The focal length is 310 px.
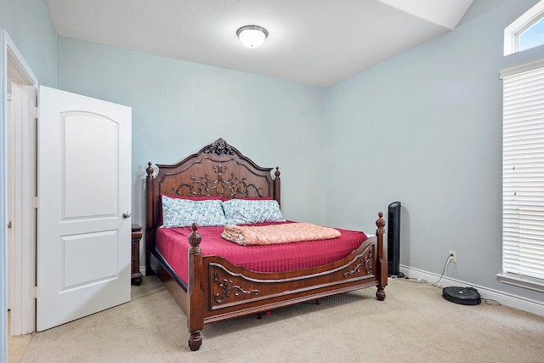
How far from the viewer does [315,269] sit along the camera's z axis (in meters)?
2.62

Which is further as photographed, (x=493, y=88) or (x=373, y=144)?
(x=373, y=144)

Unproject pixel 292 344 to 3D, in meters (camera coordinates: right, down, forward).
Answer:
(0.14, 1.13, 2.15)

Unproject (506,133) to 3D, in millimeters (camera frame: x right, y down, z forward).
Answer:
(2169, -449, 2883)

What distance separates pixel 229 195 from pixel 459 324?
2.93m

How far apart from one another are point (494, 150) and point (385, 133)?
1340 mm

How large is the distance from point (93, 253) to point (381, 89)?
12.6 feet

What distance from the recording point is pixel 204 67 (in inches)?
166

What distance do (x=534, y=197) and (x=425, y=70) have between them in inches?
69.5

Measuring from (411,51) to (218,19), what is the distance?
2.33 meters

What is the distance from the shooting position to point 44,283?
2.44 m

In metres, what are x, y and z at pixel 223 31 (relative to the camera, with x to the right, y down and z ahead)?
(-0.52, -1.60, 3.33)

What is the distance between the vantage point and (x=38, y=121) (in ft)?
8.03

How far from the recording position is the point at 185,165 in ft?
13.3

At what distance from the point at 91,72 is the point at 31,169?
1645 millimetres

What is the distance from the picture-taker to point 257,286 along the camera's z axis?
235cm

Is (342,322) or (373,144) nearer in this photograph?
(342,322)

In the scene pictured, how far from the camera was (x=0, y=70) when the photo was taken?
5.38 ft

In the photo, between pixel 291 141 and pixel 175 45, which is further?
pixel 291 141

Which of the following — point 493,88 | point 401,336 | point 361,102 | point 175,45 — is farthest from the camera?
point 361,102

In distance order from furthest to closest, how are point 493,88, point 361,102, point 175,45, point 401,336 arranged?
1. point 361,102
2. point 175,45
3. point 493,88
4. point 401,336

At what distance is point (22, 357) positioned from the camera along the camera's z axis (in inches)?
79.0

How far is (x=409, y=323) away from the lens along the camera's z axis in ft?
8.12
